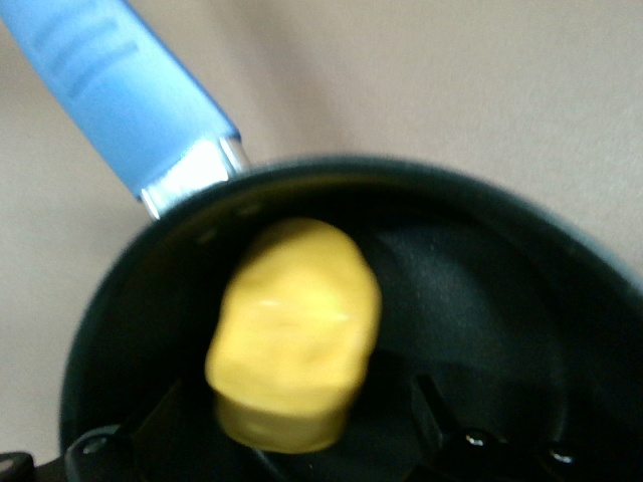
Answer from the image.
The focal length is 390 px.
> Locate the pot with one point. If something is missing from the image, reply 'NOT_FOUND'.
(482, 302)
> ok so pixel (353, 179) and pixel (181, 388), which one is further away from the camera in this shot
pixel (181, 388)
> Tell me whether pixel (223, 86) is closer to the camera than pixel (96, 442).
nope
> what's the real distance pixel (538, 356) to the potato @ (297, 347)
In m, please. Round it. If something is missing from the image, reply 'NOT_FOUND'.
0.10
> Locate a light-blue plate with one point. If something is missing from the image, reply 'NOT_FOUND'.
NOT_FOUND
